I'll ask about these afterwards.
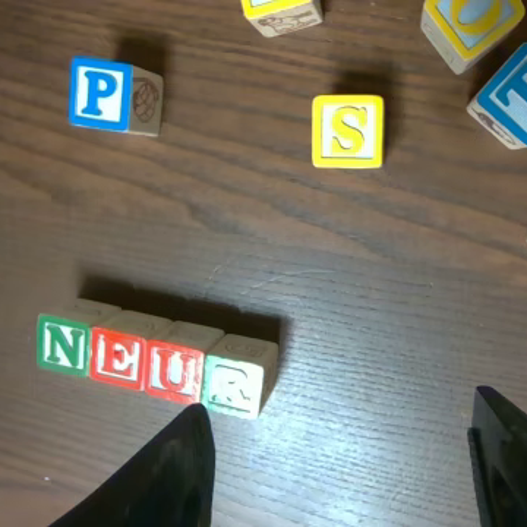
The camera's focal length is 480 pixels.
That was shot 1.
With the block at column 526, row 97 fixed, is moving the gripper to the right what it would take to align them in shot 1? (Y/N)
Y

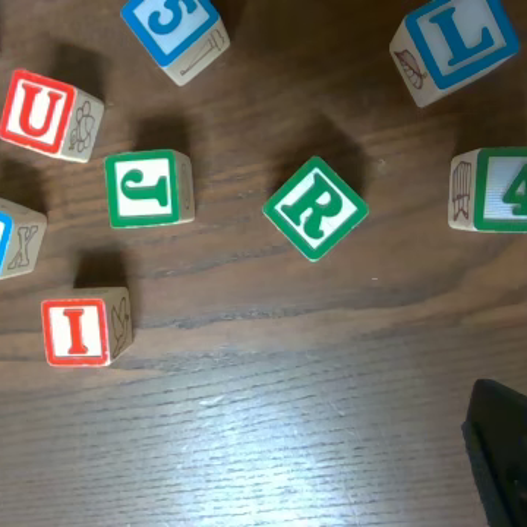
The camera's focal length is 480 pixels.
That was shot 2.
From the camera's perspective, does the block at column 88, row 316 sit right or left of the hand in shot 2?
Left

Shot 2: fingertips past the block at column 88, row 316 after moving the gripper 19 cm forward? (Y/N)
Y

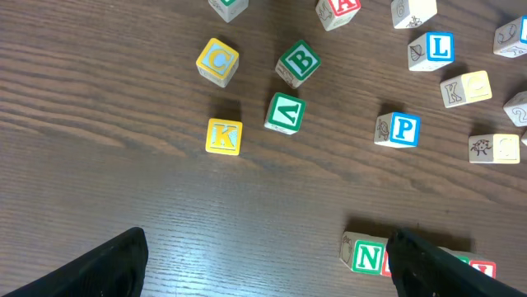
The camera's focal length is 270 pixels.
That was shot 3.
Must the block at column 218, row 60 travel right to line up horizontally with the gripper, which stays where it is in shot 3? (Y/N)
Y

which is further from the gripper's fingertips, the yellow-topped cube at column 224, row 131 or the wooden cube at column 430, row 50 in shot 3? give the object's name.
The wooden cube

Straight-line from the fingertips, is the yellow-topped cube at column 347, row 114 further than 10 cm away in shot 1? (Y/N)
Y

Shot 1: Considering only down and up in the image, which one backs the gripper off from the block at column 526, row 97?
Down

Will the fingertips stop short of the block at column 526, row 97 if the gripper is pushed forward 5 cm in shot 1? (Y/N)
Y

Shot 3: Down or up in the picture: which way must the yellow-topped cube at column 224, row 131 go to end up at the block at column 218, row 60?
Up

